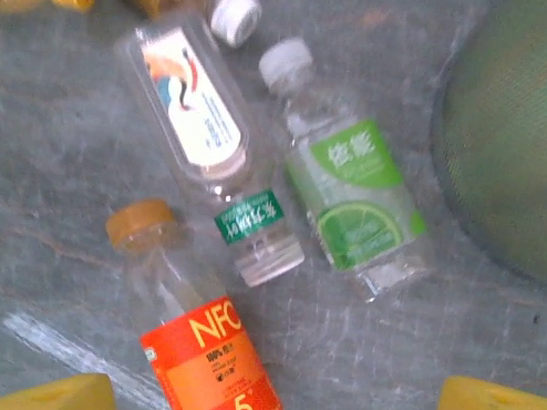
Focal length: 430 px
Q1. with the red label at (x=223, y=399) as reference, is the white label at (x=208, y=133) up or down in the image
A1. up

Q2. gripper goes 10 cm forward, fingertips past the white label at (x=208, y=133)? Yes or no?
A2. no

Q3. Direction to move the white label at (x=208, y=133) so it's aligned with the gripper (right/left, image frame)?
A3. right

